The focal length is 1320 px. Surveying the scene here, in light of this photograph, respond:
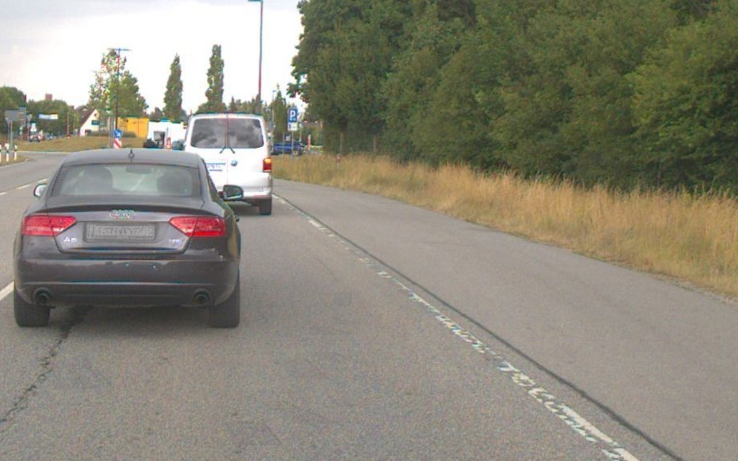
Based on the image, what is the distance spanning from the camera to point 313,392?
803 cm

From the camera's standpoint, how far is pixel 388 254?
1789 cm

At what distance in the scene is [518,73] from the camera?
145ft

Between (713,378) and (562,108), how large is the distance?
31.2m

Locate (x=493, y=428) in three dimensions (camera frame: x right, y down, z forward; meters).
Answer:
(0.65, 0.99, 7.17)

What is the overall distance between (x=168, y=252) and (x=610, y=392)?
3305 mm

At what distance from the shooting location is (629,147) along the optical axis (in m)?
34.3

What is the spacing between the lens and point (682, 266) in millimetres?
18399

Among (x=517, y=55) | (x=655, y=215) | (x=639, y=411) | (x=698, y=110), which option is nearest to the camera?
(x=639, y=411)

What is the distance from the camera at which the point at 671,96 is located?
30.0 meters

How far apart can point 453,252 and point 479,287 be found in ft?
15.4

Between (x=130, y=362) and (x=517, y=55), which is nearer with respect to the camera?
(x=130, y=362)

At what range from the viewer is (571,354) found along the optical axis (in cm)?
988

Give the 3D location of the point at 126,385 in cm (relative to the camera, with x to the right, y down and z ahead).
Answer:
(-151, 93, 822)

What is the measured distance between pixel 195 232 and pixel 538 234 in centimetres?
1577

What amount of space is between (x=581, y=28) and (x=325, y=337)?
1218 inches

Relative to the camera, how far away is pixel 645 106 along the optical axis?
31.0 meters

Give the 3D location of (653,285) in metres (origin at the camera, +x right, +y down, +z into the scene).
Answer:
(3.30, 0.60, 15.92)

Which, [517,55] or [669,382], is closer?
[669,382]

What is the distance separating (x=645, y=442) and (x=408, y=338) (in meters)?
3.58

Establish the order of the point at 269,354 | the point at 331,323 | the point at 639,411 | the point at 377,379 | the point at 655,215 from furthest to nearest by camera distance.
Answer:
the point at 655,215, the point at 331,323, the point at 269,354, the point at 377,379, the point at 639,411

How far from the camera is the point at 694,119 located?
3001 centimetres

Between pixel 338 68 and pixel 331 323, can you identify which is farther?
pixel 338 68
